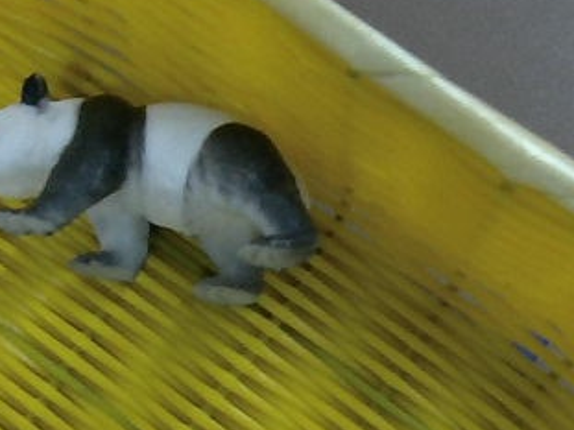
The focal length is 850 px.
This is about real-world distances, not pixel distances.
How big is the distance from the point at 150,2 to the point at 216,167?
0.042 metres

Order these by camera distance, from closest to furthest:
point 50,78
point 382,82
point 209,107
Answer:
1. point 382,82
2. point 209,107
3. point 50,78

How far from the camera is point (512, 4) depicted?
249mm

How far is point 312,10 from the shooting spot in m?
0.177

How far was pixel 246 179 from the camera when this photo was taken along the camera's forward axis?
198 mm

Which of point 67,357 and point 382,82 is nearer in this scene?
point 382,82

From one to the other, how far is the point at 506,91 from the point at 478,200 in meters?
0.073

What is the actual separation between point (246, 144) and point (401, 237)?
0.150ft

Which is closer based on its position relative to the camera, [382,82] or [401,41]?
[382,82]

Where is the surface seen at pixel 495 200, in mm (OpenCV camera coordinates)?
(44, -3, 179)

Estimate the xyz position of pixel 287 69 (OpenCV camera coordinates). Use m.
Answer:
(0.000, -0.032, 0.192)

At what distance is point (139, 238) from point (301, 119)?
0.174 ft

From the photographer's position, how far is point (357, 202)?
8.47 inches

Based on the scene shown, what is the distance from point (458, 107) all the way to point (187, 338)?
0.326 feet

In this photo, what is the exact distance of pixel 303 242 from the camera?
0.629 feet

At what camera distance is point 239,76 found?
0.676 ft

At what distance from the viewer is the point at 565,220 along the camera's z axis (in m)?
0.171

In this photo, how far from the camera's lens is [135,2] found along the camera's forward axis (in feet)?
0.688

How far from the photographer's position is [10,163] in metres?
0.206

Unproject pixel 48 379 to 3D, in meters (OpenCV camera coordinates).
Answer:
(-0.064, 0.044, 0.229)

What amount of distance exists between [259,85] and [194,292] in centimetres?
5.7

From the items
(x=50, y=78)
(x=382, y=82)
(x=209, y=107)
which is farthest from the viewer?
(x=50, y=78)
